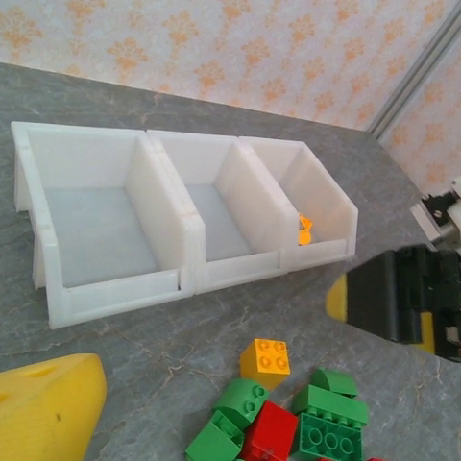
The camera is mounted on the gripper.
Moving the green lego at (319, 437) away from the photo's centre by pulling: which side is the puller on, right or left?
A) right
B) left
A
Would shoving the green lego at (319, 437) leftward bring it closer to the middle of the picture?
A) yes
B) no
A
